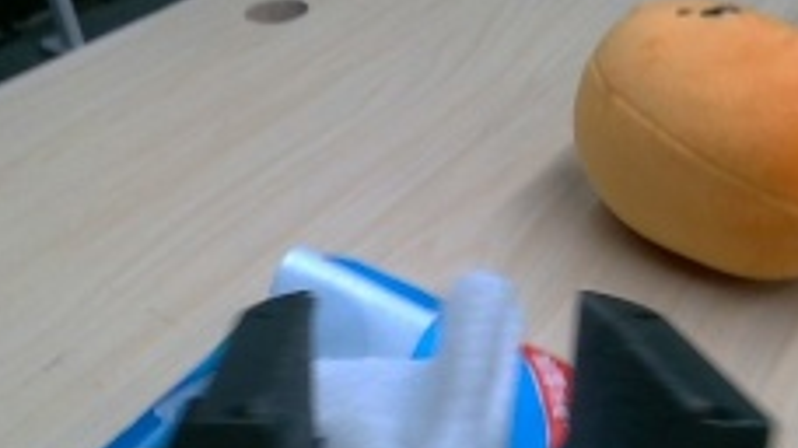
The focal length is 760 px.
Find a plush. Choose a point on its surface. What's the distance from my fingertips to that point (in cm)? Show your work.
Where the fingertips would meet: pixel (442, 351), depth ≈ 11.4 cm
Plush: pixel (757, 148), depth ≈ 26.6 cm
Forward = object depth - fingertip depth = 26.6 - 11.4 = 15.2 cm
Right of the fingertips ≈ 12.4 cm
Down from the fingertips ≈ -6.1 cm
Distance = √(forward² + right² + down²) = √(15.2² + 12.4² + (-6.1)²) = 20.5 cm
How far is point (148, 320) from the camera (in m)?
0.330
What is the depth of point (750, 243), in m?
0.286
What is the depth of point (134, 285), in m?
0.349
